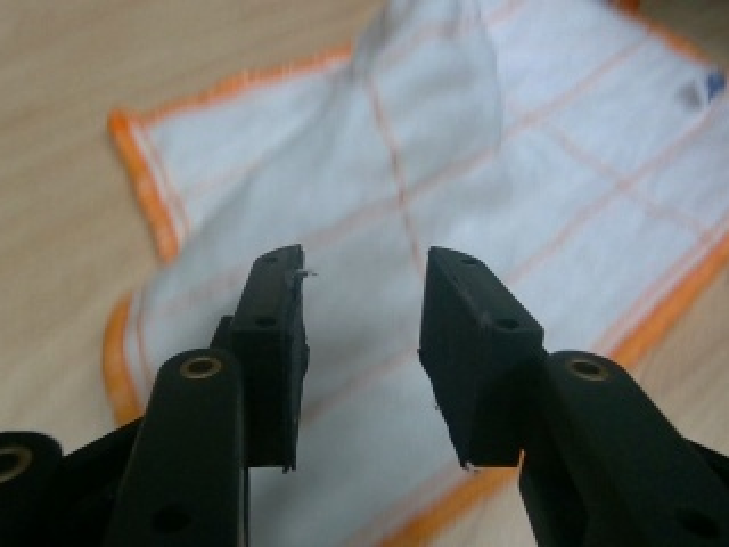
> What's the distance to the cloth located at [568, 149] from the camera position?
Its depth is about 20.4 cm.
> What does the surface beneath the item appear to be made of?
Light wood or wood-effect laminate.
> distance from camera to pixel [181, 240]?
Looks like 16.5 cm.
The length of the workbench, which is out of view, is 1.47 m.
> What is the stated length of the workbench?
The stated length of the workbench is 1.47 m.
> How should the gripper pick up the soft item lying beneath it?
Pinch a raised fold gently.
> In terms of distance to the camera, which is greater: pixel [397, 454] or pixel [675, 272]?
The farther one is pixel [675, 272].
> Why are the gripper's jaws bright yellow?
The gripper's jaws are not bright yellow; they are black.
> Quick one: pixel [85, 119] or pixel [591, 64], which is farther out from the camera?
Probably pixel [591, 64].
